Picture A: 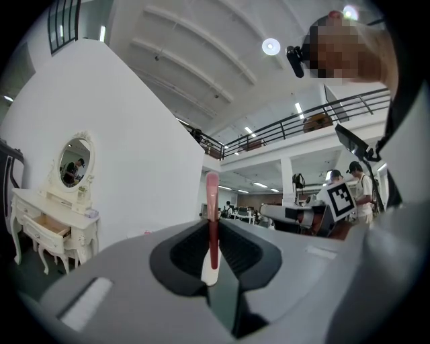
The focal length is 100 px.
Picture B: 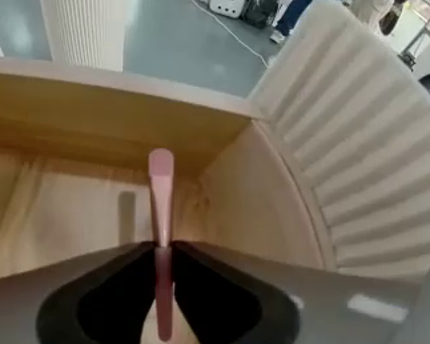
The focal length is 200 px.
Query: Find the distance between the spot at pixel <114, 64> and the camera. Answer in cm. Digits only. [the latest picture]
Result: 62
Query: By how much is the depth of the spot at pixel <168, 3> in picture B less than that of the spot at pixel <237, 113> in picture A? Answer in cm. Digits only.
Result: 286
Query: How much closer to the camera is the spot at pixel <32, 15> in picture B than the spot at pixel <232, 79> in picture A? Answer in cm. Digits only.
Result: 282
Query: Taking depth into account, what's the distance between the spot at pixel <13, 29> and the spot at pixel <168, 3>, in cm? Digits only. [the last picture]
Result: 135
